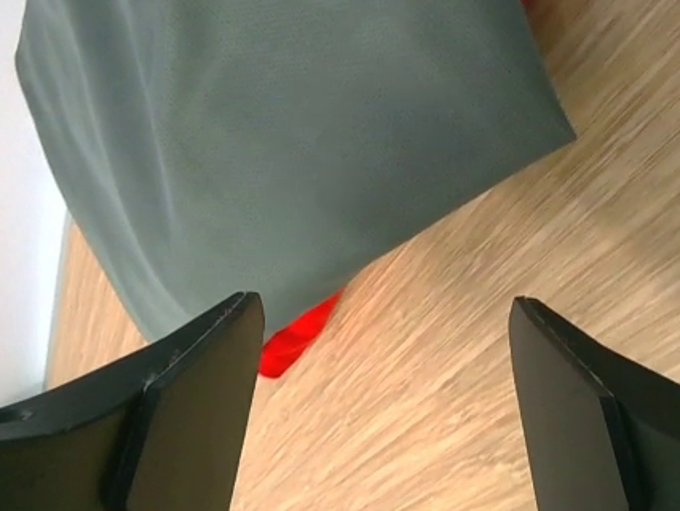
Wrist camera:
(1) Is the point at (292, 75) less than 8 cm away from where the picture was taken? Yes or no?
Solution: no
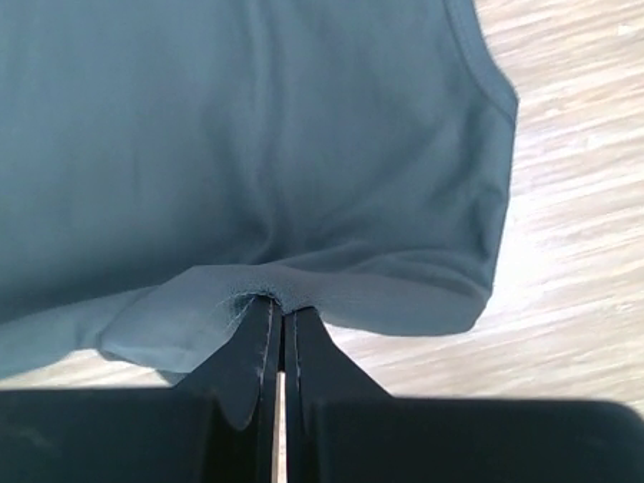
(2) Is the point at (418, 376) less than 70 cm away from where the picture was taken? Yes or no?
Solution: yes
